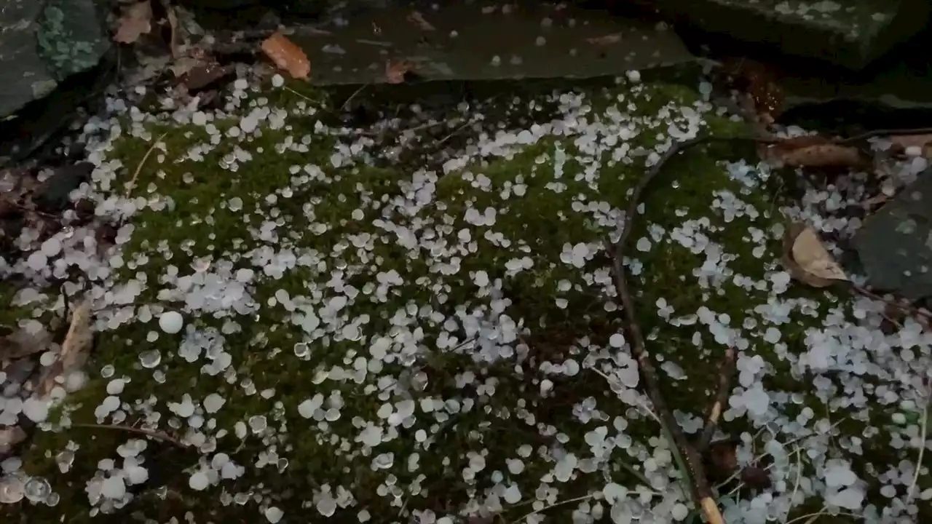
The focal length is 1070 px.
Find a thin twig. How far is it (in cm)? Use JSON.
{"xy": [134, 431], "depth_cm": 45.8}
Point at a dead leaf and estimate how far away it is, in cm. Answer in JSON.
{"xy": [815, 154], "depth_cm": 55.4}
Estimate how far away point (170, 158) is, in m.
0.53
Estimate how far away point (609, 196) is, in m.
0.53
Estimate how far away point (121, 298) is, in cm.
48.8
